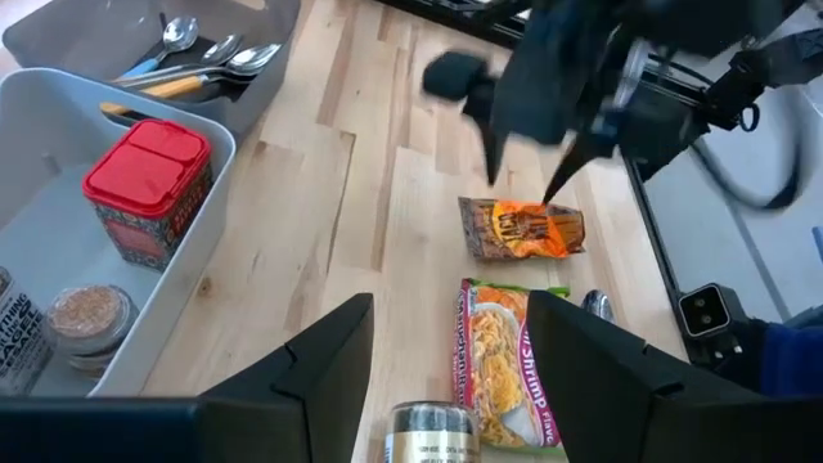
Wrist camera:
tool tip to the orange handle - 353 mm
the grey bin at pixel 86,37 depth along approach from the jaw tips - 308 mm
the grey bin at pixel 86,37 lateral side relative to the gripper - left
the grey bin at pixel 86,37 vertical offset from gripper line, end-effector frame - 96 mm up
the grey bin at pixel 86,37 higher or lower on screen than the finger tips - higher
